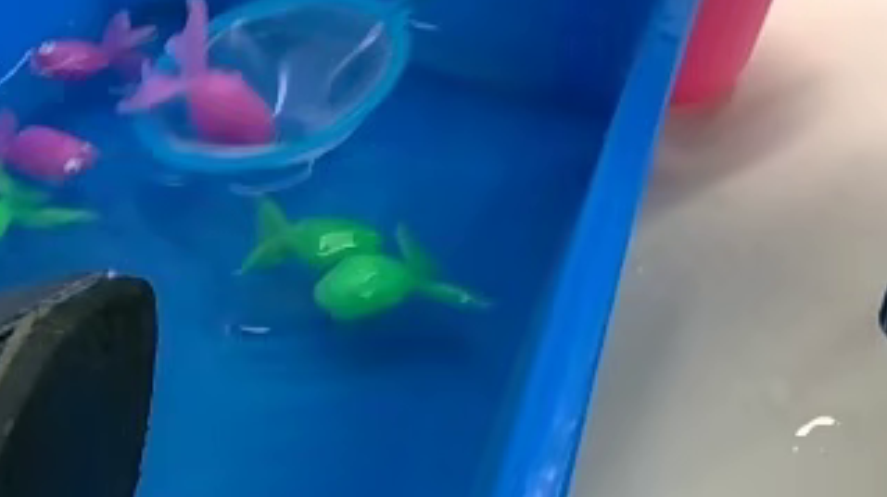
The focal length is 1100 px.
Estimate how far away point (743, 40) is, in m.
0.363
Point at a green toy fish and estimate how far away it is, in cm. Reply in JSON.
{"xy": [318, 242], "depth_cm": 26.6}
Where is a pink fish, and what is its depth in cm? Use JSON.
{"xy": [70, 62], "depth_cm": 31.2}
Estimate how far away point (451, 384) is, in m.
0.247
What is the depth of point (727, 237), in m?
0.336
